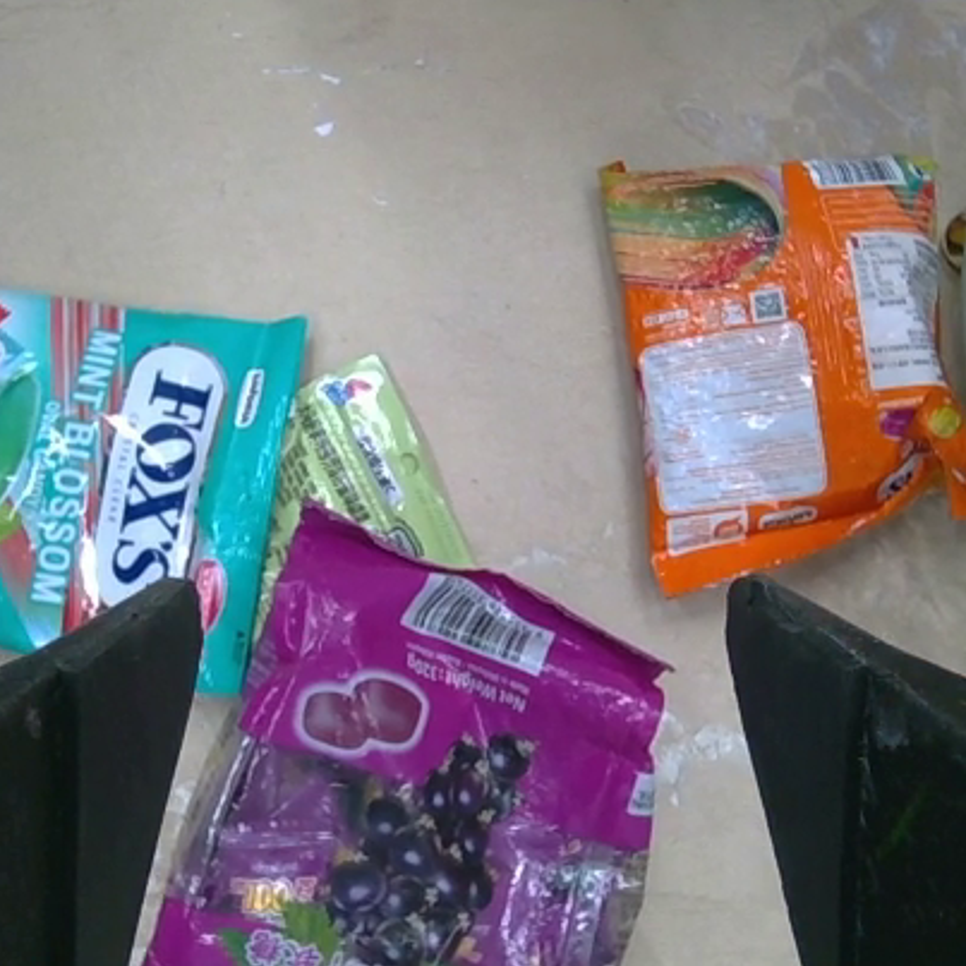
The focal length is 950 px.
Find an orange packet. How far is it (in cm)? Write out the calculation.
Pixel: (801, 411)
Endpoints: (770, 169), (821, 547)
Span in the image = √((821 − 770)² + (547 − 169)²) = 381 px
True span ≈ 14.2 cm
Distance = focal length × true span ÷ span in the image = 950 × 14.2 ÷ 381 = 35.4 cm
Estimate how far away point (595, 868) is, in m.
0.284
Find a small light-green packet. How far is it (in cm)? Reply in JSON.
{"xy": [353, 447], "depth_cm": 34.0}
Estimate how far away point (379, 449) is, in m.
0.340
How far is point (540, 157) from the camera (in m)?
0.374
